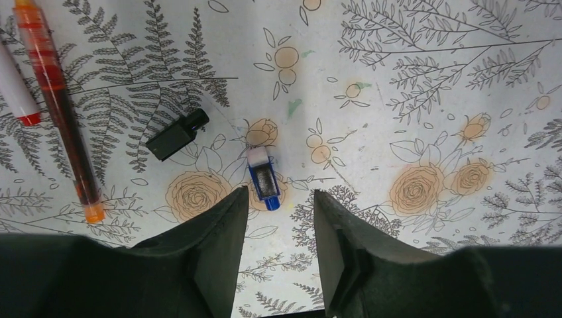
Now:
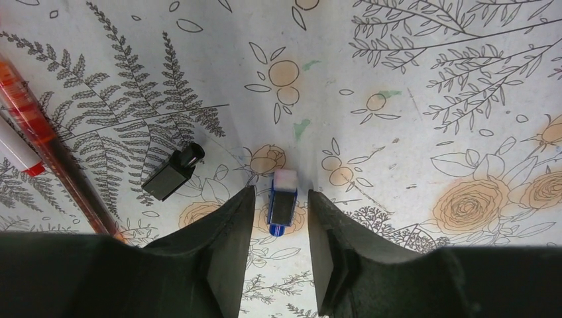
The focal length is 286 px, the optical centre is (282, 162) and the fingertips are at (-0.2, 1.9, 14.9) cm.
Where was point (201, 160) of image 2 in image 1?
[203, 128]
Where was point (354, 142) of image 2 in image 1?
[334, 123]
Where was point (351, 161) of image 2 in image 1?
[330, 141]
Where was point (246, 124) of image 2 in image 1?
[249, 97]
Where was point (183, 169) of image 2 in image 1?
[189, 131]
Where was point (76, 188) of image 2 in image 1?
[71, 144]
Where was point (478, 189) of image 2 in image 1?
[423, 174]
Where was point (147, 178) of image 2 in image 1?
[146, 141]
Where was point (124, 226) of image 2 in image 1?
[107, 195]
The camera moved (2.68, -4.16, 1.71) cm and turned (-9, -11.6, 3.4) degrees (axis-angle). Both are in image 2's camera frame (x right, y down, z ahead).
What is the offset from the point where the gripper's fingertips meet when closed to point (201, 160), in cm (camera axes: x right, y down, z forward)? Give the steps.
In image 1: (203, 128)
Lens distortion: small
With the camera's turn undone = (203, 128) rotated by (9, 11.6, -3.4) degrees = (258, 86)
Disparity in y = 86 - 160 = -74 px
Pixels from centre = 86 - 162 = -76 px
Depth = (focal length · move down - pixels from centre · move ahead) / disparity = (286 · (-4.16) - (-76) · 1.71) / (-74) = (-1189.76 - (-129.96)) / (-74) = -1059.8 / (-74) = 14.3 cm
Right of the camera = (x - centre x) · depth / focal length = (201 - 282) · 14.3 / 286 = -4.0 cm
Down from the camera = (y - centre y) · depth / focal length = (160 - 162) · 14.3 / 286 = -0.1 cm
Offset = (right, down, depth) - fingertips = (-4.0, -0.1, 14.3) - (-0.2, 1.9, 14.9) = (-3.8, -2.0, -0.6) cm
Would the fingertips close on that exact spot? maybe
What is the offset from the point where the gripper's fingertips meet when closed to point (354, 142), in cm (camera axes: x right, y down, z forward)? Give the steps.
In image 1: (334, 123)
Lens distortion: small
With the camera's turn undone = (334, 123) rotated by (9, 11.6, -3.4) degrees = (396, 67)
Disparity in y = 67 - 142 = -75 px
Pixels from centre = 67 - 162 = -95 px
Depth = (focal length · move down - pixels from centre · move ahead) / disparity = (286 · (-4.16) - (-95) · 1.71) / (-75) = (-1189.76 - (-162.45)) / (-75) = -1027.31 / (-75) = 13.7 cm
Right of the camera = (x - centre x) · depth / focal length = (354 - 282) · 13.7 / 286 = 3.4 cm
Down from the camera = (y - centre y) · depth / focal length = (142 - 162) · 13.7 / 286 = -1.0 cm
Offset = (right, down, depth) - fingertips = (3.4, -1.0, 13.7) - (-0.2, 1.9, 14.9) = (3.6, -2.9, -1.2) cm
Would the fingertips close on that exact spot? no
